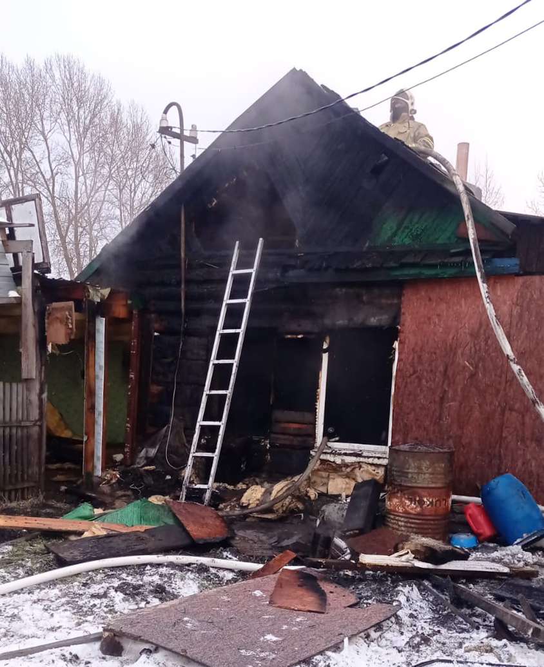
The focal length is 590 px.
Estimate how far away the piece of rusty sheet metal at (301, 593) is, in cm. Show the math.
Opposite edges: (270, 597), (327, 597)
Real size ≈ 38.0 cm
Size in the image = 327 - 270 = 57 px
Distance = focal length · real size / size in the image = 590 · 38.0 / 57 = 393.3 cm
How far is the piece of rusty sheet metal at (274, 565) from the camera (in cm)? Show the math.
Opposite edges: (253, 578), (290, 550)
Real size ≈ 35.7 cm
Size in the image = √((290 - 253)² + (578 - 550)²) = 46 px
Distance = focal length · real size / size in the image = 590 · 35.7 / 46 = 457.9 cm
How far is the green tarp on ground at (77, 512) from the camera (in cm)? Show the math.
Opposite edges: (61, 517), (94, 516)
Real size ≈ 33.5 cm
Size in the image = √((94 - 61)² + (517 - 516)²) = 33 px
Distance = focal length · real size / size in the image = 590 · 33.5 / 33 = 598.9 cm
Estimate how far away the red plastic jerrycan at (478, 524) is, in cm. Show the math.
Opposite edges: (469, 503), (488, 540)
Real size ≈ 38.7 cm
Size in the image = √((488 - 469)² + (540 - 503)²) = 42 px
Distance = focal length · real size / size in the image = 590 · 38.7 / 42 = 543.6 cm
